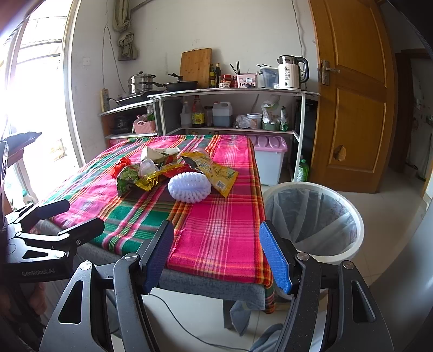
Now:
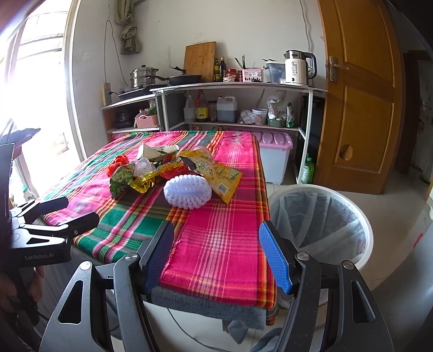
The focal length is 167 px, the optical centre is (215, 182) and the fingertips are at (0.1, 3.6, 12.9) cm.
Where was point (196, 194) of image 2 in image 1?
[197, 189]
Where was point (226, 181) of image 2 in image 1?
[223, 179]
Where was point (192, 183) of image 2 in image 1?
[193, 180]
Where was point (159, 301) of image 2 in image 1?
[166, 284]
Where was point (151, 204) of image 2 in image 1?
[156, 200]
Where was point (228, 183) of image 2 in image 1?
[225, 181]
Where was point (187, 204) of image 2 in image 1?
[189, 198]
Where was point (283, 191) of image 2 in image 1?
[277, 188]
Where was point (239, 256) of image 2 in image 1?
[237, 240]
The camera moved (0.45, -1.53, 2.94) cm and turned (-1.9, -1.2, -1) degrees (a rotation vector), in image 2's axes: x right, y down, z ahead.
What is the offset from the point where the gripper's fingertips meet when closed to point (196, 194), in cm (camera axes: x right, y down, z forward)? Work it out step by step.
Same point in image 1: (197, 189)
Lens distortion: small
With the camera's turn undone = (197, 189) rotated by (1.9, 1.2, 1) degrees = (200, 183)
Parallax in y = 183 - 194 = -11 px
Pixels from centre = 183 - 182 = 1 px
Depth = (focal length * move down - pixels from centre * move ahead) / parallax = (167 * (-1.53) - 1 * 2.94) / (-11) = (-255.51 - 2.94) / (-11) = -258.45 / (-11) = 23.5 cm
Right of the camera = (x - centre x) * depth / focal length = (196 - 215) * 23.5 / 167 = -2.7 cm
Down from the camera = (y - centre y) * depth / focal length = (194 - 182) * 23.5 / 167 = 1.7 cm
From the fingertips = (right, down, depth) - fingertips = (-2.7, 1.7, 23.5) - (0.1, 3.6, 12.9) = (-2.8, -1.9, 10.6) cm
Between the fingers? no
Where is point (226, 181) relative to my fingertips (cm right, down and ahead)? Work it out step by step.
Same point in image 1: (223, 179)
Lens distortion: small
With the camera's turn undone = (223, 179) rotated by (1.9, 1.2, 1) degrees = (227, 174)
Parallax in y = 174 - 181 = -7 px, too small to triangulate
Depth by eye: about 29.2 cm
Right of the camera = (x - centre x) * depth / focal length = (226 - 215) * 29.2 / 167 = 1.9 cm
Down from the camera = (y - centre y) * depth / focal length = (181 - 182) * 29.2 / 167 = -0.2 cm
From the fingertips = (right, down, depth) - fingertips = (1.9, -0.2, 29.2) - (0.1, 3.6, 12.9) = (1.8, -3.8, 16.3) cm
Between the fingers? no
